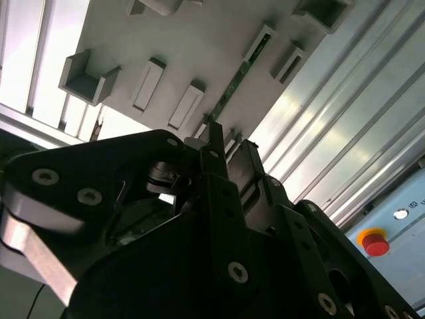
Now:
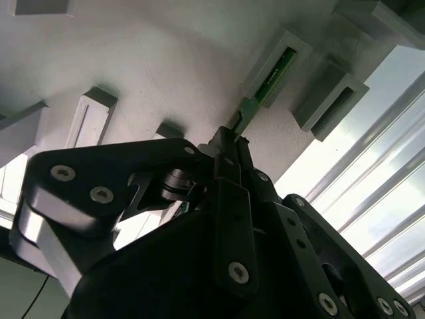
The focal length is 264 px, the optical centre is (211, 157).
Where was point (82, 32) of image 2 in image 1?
[150, 24]
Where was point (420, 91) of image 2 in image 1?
[343, 60]
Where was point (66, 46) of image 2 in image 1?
[139, 32]
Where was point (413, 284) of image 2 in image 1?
[354, 197]
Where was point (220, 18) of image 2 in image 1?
[229, 17]
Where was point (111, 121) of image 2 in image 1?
[161, 79]
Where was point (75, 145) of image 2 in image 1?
[138, 94]
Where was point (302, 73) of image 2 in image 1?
[275, 49]
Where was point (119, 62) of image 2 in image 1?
[170, 42]
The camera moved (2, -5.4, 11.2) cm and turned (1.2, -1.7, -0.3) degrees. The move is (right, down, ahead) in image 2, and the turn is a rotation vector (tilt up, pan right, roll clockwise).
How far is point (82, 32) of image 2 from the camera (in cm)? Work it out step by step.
In image 1: (150, 24)
Lens distortion: small
Corrected for the turn = (150, 24) rotated by (-1.2, 1.7, 0.3) degrees = (159, 31)
Shift in x = 159 - 82 = 77 px
Pixels from centre = 159 - 211 = -52 px
Depth = (focal length × move right - pixels from centre × move ahead) / shift = (264 × 2 - (-52) × 11.2) / 77 = (528 - (-582.4)) / 77 = 1110.4 / 77 = 14.4 cm
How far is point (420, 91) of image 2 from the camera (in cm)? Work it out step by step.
In image 1: (343, 60)
Lens distortion: small
Corrected for the turn = (343, 60) rotated by (-1.2, 1.7, 0.3) degrees = (352, 66)
Shift in x = 352 - 420 = -68 px
Pixels from centre = 352 - 211 = 141 px
Depth = (focal length × move right - pixels from centre × move ahead) / shift = (264 × 2 - 141 × 11.2) / (-68) = (528 - 1579.2) / (-68) = -1051.2 / (-68) = 15.5 cm
